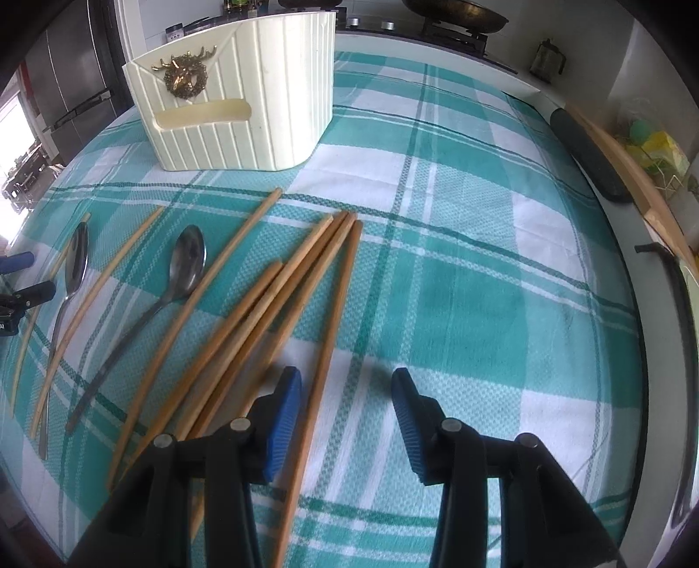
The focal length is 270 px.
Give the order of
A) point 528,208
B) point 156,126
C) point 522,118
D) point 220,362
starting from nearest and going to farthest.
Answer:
point 220,362 < point 156,126 < point 528,208 < point 522,118

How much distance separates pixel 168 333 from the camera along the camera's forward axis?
127mm

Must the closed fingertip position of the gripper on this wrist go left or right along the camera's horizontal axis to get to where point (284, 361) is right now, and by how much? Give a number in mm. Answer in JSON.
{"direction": "left", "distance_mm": 31}

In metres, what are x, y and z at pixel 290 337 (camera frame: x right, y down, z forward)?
(-0.028, 0.018, 0.134)

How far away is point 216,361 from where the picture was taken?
0.408 feet

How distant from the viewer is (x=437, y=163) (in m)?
0.205

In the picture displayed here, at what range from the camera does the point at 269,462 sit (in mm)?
61

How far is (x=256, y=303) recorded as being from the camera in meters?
0.142

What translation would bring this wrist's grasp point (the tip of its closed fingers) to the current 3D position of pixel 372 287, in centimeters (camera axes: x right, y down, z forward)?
(1.4, -4.5, 1.9)

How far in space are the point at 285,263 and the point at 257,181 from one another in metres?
0.084

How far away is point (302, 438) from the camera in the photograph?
0.111 m

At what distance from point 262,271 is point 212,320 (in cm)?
4.1

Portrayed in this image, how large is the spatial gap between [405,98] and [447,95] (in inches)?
3.59

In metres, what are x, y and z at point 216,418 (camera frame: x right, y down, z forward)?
(-0.063, 0.057, 0.112)

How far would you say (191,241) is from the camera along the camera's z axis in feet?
0.427

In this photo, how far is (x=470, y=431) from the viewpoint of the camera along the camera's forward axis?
68 mm

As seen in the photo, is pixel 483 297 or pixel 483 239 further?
pixel 483 239

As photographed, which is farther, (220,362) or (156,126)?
(156,126)

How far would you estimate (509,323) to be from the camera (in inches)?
5.57

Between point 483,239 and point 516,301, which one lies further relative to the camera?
point 483,239

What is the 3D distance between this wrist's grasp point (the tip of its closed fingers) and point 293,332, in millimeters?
35

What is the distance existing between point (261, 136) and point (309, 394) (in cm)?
17.2

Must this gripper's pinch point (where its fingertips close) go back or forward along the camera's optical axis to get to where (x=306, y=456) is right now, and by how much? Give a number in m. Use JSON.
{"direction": "back", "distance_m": 0.021}

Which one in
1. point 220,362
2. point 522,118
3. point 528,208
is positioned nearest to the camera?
point 220,362

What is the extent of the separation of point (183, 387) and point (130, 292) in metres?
0.084

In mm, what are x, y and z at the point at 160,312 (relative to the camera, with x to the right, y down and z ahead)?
(-112, 6, 135)
